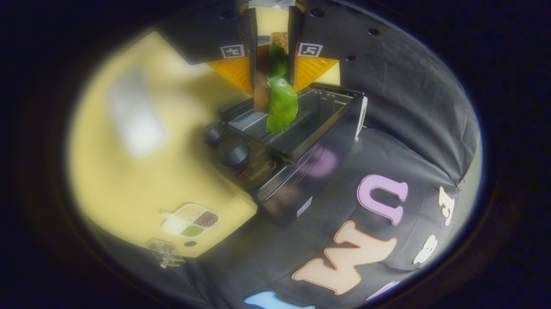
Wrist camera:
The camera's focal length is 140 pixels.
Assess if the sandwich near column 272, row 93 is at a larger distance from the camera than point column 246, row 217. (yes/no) No.
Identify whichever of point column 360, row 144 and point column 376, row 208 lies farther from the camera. Ranking point column 360, row 144 and point column 376, row 208 by depth, the farther comes out as point column 360, row 144.
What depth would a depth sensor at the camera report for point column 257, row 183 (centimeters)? In this image, the depth of point column 257, row 183 is roughly 12.8 cm.
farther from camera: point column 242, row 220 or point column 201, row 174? When point column 242, row 220 and point column 201, row 174 are compared by camera distance, the farther is point column 242, row 220.
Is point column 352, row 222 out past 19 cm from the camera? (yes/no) Yes.
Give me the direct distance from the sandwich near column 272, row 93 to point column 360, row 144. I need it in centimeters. distance from the sandwich near column 272, row 93 to point column 360, row 144 is roughly 86.7 cm
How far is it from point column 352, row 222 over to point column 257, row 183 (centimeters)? From point column 352, row 222 to point column 257, row 183 it is 56.9 cm.
